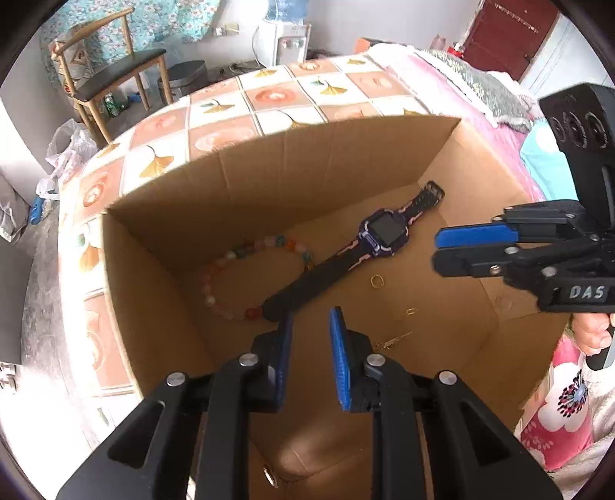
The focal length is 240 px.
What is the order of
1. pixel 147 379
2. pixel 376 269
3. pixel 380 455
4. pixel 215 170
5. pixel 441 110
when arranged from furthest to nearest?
pixel 441 110 → pixel 376 269 → pixel 215 170 → pixel 147 379 → pixel 380 455

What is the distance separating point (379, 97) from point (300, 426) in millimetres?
459

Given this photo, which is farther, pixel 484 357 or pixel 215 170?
pixel 484 357

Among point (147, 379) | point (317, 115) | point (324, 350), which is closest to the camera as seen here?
point (147, 379)

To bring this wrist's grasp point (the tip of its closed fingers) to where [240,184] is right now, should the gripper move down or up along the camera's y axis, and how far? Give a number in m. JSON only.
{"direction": "up", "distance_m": 0.082}

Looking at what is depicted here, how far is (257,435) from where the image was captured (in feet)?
0.482

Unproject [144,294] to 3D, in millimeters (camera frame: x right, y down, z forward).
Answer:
(-88, 19, 105)

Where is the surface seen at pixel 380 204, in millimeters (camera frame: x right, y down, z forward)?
(79, -60, 244)

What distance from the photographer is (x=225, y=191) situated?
5.45 inches

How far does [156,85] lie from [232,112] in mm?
1277

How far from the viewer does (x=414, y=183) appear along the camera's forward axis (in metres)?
0.264

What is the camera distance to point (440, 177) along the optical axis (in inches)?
9.12

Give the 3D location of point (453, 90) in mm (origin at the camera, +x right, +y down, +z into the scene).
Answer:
(325, -375, 352)

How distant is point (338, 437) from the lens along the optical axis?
0.153 metres

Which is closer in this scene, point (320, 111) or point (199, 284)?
point (199, 284)

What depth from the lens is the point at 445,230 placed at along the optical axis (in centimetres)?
15.8

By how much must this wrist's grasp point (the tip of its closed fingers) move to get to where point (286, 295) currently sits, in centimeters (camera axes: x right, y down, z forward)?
(-1.7, -0.6, 5.7)

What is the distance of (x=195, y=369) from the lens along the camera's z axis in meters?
0.123

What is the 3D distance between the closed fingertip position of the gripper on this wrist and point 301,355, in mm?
63

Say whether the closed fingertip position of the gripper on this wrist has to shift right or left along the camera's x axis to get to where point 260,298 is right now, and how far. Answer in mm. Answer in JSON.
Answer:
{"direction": "left", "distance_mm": 39}

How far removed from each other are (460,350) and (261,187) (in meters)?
0.239

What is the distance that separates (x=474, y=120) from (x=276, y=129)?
39.4 centimetres

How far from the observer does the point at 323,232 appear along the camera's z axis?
0.222m

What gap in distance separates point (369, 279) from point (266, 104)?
0.292 metres

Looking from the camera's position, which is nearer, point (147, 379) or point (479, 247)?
point (147, 379)

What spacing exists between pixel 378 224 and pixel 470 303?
14.1 cm

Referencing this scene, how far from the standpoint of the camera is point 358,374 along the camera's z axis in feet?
0.241
